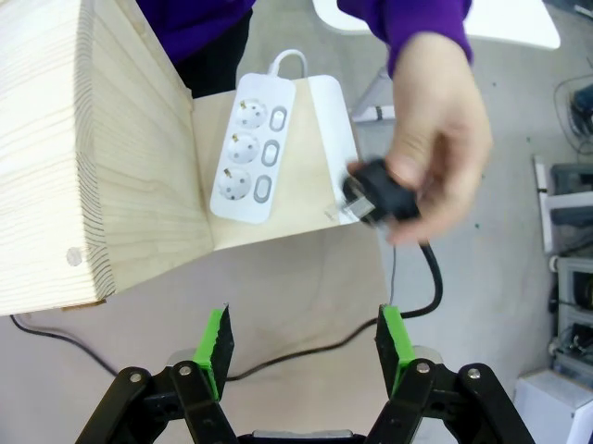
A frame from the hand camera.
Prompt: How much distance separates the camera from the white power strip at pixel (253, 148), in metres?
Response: 0.371 m

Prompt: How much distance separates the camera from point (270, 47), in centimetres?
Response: 134.6 cm

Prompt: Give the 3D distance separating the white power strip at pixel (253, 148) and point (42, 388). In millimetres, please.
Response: 561 mm

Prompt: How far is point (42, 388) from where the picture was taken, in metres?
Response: 0.431 m

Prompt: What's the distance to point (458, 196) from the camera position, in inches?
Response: 8.2 in

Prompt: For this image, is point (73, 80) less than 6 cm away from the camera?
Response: No

